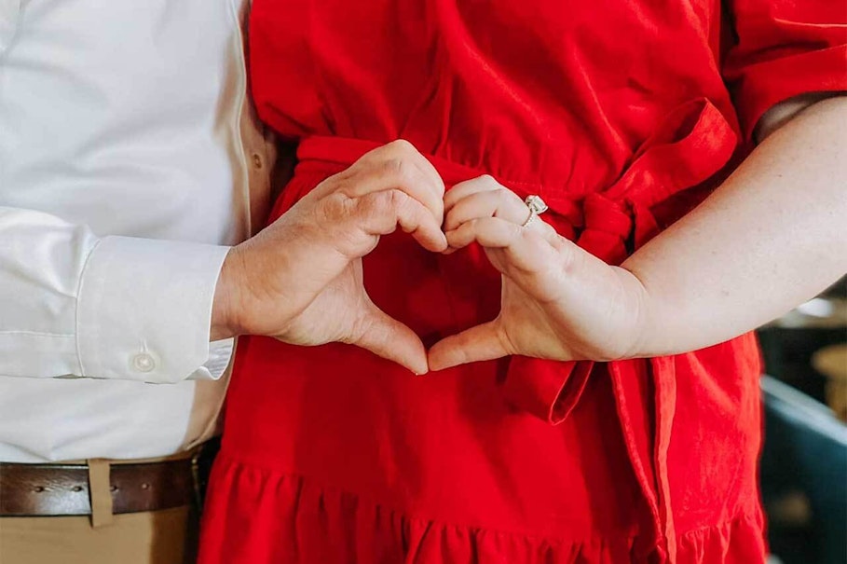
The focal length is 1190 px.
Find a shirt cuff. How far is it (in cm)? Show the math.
Location: (149, 310)
Endpoints: (108, 378), (192, 243)
Size in the image = √((192 − 108)² + (378 − 243)²) = 159 px
True size ≈ 9.8 cm
Depth = focal length × true size / size in the image = 1190 × 9.8 / 159 = 73.3 cm
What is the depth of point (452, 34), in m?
0.785
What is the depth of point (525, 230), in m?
0.694
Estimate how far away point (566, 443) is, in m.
0.788
